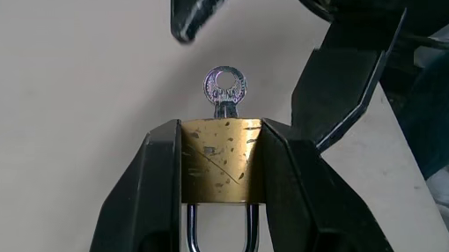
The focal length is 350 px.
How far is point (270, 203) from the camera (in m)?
0.089
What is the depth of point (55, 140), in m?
0.250
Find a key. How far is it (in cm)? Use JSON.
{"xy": [224, 89], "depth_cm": 11.5}
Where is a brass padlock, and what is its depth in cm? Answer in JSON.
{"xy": [222, 159], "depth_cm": 9.6}
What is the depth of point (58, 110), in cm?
26.8
